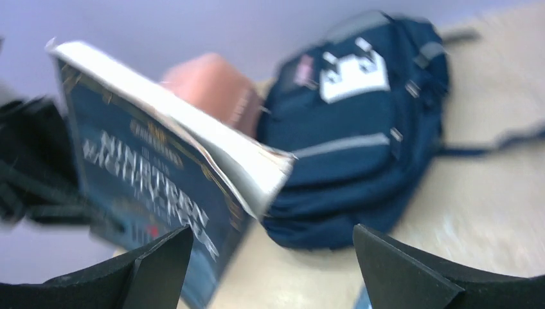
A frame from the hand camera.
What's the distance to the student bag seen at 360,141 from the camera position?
approx. 40.7 cm
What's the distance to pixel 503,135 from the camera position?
approx. 37.1 cm
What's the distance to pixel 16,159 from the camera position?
approx. 20.9 cm
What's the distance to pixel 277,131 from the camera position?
approx. 55.5 cm
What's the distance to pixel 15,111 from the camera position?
approx. 21.3 cm
